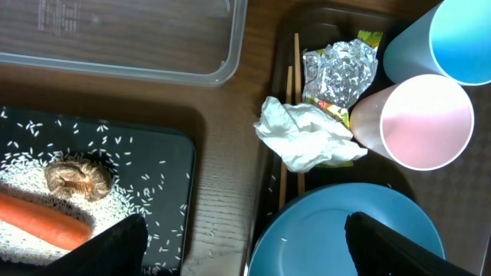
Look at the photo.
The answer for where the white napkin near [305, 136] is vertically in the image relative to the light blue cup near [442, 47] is down.
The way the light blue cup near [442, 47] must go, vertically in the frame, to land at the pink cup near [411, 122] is down.
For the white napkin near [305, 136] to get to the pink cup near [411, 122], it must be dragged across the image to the right.
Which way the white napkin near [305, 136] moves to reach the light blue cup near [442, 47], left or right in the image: right.
